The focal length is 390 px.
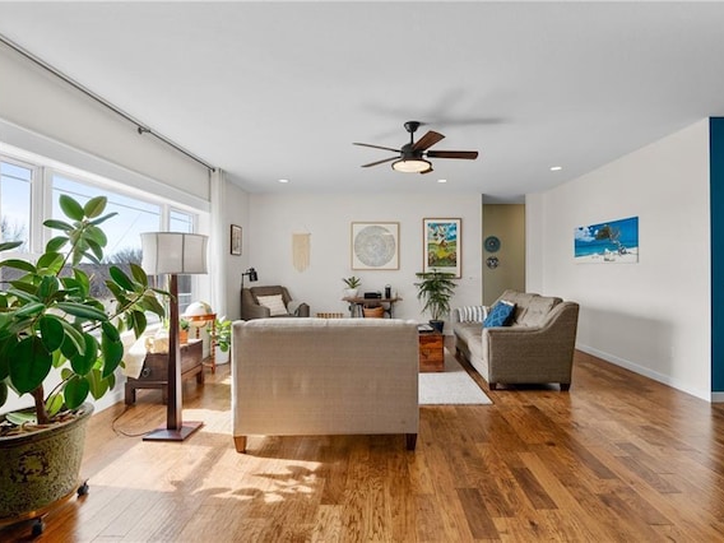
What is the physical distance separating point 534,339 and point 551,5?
273cm

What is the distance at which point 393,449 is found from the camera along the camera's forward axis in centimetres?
253

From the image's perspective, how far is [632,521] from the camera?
1762mm

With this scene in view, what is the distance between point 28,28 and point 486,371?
4.19m

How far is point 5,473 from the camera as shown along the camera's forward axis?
1.75 meters

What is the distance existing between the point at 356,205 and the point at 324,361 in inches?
184

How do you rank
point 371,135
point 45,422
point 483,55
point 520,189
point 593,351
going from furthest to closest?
1. point 520,189
2. point 593,351
3. point 371,135
4. point 483,55
5. point 45,422

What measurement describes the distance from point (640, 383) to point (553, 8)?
11.9 ft

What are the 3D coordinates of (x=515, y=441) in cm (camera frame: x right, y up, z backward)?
(104, -115, -260)

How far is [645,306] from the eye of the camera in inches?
161

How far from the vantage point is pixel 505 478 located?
2142mm

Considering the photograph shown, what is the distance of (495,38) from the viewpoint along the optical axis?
2.19m

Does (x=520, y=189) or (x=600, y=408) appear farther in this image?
(x=520, y=189)

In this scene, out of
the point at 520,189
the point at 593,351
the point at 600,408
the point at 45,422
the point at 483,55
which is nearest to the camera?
the point at 45,422

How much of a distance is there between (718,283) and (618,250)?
1.29 m

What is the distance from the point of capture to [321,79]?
8.92 feet

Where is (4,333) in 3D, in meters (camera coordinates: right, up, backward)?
(-1.36, -0.24, -1.53)

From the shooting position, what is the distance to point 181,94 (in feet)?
9.80

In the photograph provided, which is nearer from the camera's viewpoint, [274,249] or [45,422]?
[45,422]

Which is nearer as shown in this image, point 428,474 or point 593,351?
point 428,474

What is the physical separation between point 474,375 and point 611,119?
280 centimetres

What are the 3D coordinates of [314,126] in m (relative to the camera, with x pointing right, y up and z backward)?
(-0.44, 1.34, -3.62)

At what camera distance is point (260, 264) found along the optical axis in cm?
684
